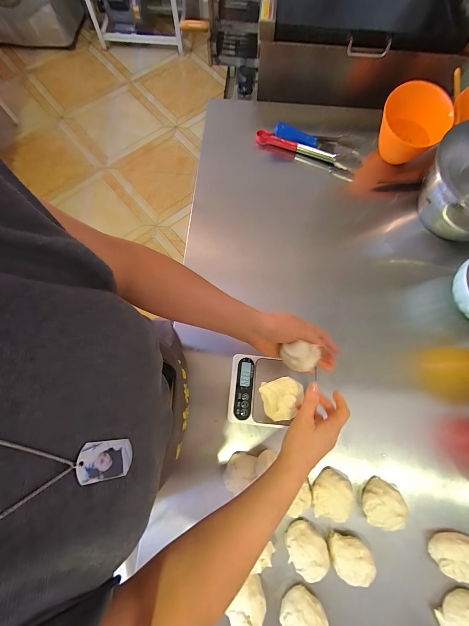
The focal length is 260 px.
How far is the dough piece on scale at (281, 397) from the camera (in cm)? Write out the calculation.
Endpoints: (281, 377), (281, 422)
True size ≈ 8.4 cm
Size in pixels = 422 − 377 = 45 px
Distance = focal length × true size ÷ size in pixels = 260 × 8.4 ÷ 45 = 48.5 cm
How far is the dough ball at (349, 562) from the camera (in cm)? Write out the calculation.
Endpoints: (345, 532), (359, 587)
True size ≈ 9.6 cm
Size in pixels = √((359 − 345)² + (587 − 532)²) = 57 px
Distance = focal length × true size ÷ size in pixels = 260 × 9.6 ÷ 57 = 43.8 cm
